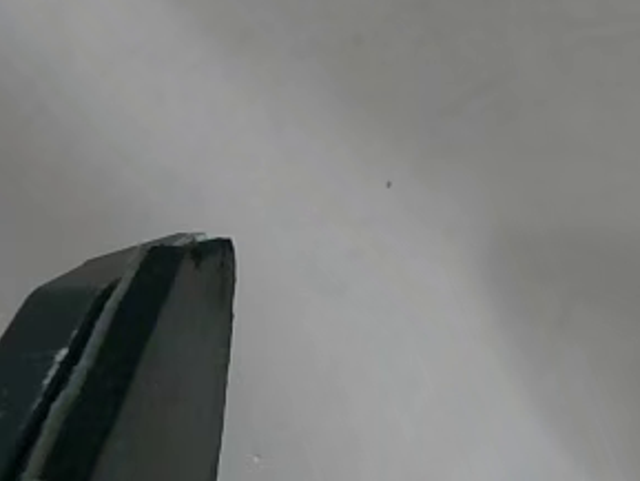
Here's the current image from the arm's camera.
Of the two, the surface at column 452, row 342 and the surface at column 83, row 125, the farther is the surface at column 83, row 125.
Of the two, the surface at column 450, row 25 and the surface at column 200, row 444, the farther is the surface at column 450, row 25.
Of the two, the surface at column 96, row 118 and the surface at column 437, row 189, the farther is the surface at column 96, row 118.
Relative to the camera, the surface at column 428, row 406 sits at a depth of 13.6 cm.
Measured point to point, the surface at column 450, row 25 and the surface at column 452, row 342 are 5.4 cm apart.
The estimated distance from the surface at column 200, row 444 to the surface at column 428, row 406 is 5.7 cm.
